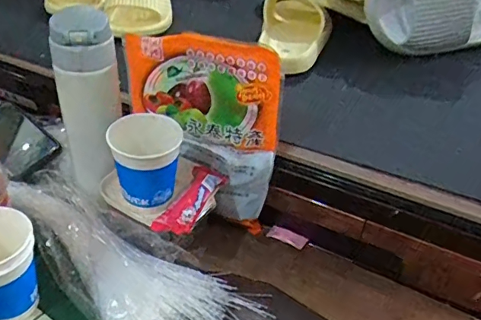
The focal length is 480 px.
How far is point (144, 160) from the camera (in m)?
0.443
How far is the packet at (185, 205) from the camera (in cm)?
48.9
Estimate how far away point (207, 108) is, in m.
0.512
